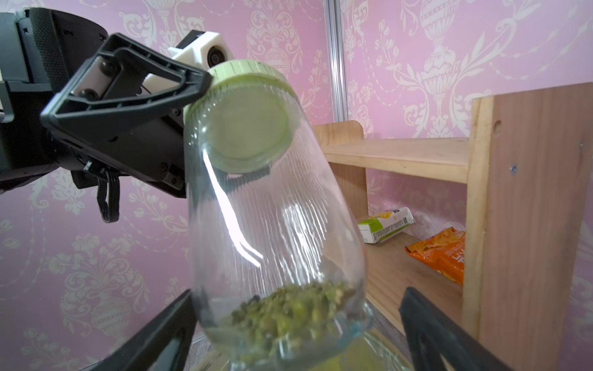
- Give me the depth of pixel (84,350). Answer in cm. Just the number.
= 53.0
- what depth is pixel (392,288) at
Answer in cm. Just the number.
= 35.2
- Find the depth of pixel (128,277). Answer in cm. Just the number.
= 54.7
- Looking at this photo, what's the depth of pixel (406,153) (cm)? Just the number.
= 26.0
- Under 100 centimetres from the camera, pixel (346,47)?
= yes
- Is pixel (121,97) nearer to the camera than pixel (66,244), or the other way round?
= pixel (121,97)
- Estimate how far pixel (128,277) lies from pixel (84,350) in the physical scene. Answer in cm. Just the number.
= 19.5
